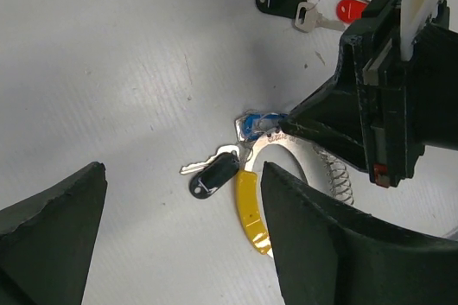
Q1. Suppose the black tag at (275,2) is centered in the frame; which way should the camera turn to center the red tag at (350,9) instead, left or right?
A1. right

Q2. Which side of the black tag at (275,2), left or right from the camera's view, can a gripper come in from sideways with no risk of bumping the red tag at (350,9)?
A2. left

